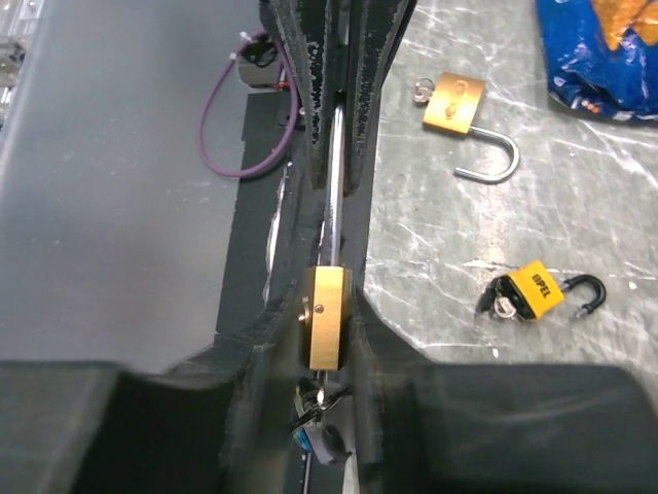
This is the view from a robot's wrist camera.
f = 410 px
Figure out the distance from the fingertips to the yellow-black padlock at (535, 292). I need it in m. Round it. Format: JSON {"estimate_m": 0.29}
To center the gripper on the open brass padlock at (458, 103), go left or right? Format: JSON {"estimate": "right"}
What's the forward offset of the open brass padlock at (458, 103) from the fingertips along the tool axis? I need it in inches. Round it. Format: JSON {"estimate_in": 13}
